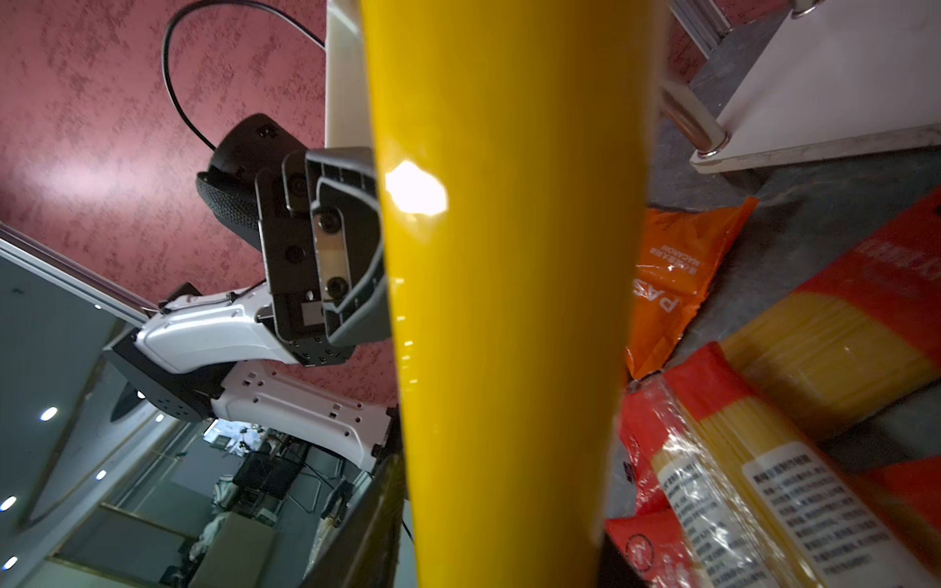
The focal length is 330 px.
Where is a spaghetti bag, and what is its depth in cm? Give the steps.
Position in the image: (841, 548)
Endpoints: (756, 519), (824, 458)
Apparent span = sqrt((824 - 756)^2 + (519 - 458)^2) = 91 px
Actual span ≈ 4.5 cm
Distance = focal length * actual span / apparent span = 330 * 4.5 / 91 = 16.3 cm
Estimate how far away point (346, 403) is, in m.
0.410
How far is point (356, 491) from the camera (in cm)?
81.1
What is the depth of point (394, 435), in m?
0.415
